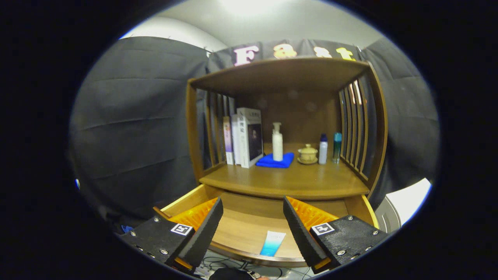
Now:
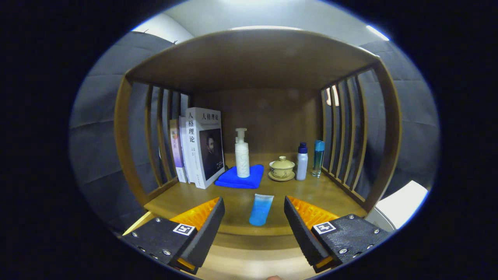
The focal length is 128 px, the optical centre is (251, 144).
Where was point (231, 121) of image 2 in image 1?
[269, 117]
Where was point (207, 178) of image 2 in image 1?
[250, 159]
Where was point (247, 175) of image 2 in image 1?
[281, 158]
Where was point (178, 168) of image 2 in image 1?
[228, 152]
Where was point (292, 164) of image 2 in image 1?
[315, 150]
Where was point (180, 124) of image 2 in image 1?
[232, 120]
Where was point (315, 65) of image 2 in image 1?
[325, 75]
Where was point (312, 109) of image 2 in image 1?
[332, 106]
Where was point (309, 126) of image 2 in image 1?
[330, 121]
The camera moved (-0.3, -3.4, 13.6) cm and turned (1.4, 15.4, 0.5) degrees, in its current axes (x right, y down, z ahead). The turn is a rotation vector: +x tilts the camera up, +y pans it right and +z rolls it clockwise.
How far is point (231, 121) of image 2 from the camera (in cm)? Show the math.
In image 1: (269, 117)
Lens distortion: too large to triangulate
Estimated depth ≈ 48.0 cm
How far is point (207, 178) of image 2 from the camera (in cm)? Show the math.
In image 1: (250, 159)
Lens distortion: too large to triangulate
Estimated depth ≈ 36.0 cm
